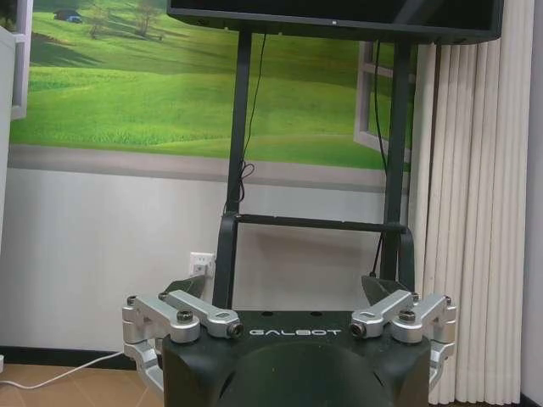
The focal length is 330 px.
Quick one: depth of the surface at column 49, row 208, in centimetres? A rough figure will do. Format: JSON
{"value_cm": 117}
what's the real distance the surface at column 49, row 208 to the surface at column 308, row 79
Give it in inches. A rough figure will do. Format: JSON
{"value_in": 41}
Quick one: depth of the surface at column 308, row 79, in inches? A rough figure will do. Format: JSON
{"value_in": 48}
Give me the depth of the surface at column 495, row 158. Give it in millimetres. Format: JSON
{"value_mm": 1086}
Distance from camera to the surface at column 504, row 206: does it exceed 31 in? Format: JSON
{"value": true}
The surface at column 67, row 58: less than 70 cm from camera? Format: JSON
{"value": false}
